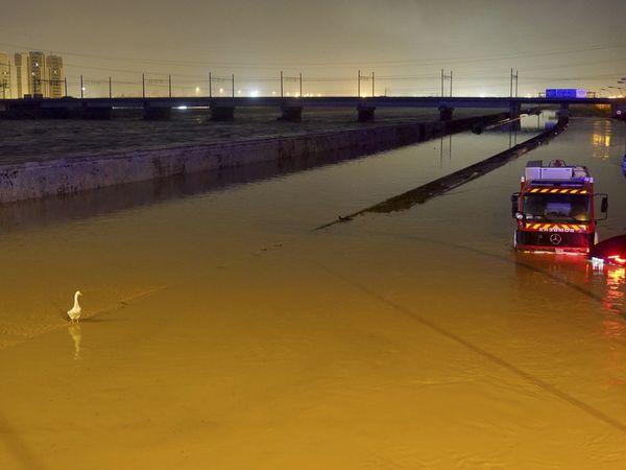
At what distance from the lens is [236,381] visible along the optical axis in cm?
994

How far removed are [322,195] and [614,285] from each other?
20.5 metres

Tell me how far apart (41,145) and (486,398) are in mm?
71915

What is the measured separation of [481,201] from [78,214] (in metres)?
15.3

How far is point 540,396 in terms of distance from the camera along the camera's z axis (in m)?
9.27

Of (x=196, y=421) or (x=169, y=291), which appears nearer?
(x=196, y=421)

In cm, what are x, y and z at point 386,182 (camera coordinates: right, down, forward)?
(401, -288, 4203)

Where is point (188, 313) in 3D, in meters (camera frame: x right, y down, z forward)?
(-2.14, 1.35, 13.34)

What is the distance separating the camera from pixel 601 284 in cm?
1560

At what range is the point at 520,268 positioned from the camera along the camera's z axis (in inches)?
675

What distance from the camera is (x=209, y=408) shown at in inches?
355

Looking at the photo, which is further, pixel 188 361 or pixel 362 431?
pixel 188 361

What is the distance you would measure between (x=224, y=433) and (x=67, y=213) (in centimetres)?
2145

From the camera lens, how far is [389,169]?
5079 cm

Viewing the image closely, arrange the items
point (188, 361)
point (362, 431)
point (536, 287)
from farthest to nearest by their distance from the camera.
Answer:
1. point (536, 287)
2. point (188, 361)
3. point (362, 431)

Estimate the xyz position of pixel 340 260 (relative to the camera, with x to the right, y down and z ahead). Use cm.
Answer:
(66, 61, 1832)

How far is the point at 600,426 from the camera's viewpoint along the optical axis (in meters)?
8.40

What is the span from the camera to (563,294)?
1479 cm

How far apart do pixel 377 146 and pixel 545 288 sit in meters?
62.2

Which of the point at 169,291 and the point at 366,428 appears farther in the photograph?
the point at 169,291

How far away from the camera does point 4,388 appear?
9812 millimetres

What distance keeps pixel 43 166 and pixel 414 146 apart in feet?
170

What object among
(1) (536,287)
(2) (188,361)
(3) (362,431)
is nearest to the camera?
(3) (362,431)
